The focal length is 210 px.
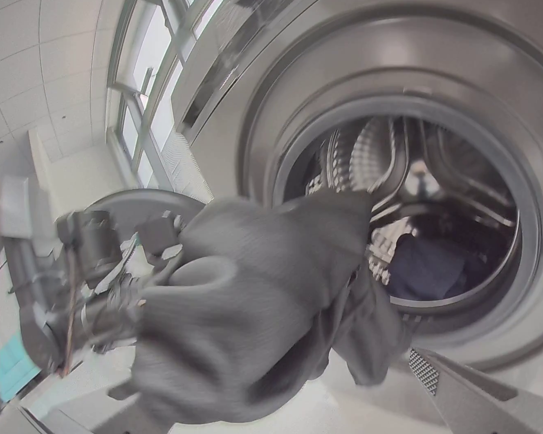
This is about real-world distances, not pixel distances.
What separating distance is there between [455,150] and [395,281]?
0.945ft

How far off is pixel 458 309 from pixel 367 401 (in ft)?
1.124

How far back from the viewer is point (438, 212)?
0.376 m

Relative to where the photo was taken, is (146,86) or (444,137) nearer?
(444,137)

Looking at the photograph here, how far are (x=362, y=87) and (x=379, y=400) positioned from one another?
556 mm

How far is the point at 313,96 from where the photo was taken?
0.198 m

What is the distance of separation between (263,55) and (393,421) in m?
0.654

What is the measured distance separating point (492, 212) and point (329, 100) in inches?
16.05

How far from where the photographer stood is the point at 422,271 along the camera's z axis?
0.970 ft

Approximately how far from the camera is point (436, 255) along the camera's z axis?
289 millimetres

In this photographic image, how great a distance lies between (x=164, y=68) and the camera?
5.590 feet

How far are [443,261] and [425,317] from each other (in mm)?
100

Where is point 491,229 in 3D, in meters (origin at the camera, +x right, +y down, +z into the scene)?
(0.444, 0.011, 0.294)

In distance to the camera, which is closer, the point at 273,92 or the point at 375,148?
the point at 273,92

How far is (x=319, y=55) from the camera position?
0.563ft

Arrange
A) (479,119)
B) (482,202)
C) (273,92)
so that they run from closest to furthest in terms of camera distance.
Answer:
1. (479,119)
2. (273,92)
3. (482,202)

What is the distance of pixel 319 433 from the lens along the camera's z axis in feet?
1.090

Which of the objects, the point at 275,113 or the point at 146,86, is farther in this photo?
the point at 146,86

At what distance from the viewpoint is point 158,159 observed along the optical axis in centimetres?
255.6

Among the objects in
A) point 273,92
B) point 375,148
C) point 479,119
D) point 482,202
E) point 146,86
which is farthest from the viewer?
point 146,86

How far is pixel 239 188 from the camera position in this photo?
34.0 centimetres

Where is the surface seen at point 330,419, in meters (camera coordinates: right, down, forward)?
(0.124, 0.478, 0.354)

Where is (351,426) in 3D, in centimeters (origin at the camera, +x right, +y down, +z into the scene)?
(16.1, 46.3, 31.3)
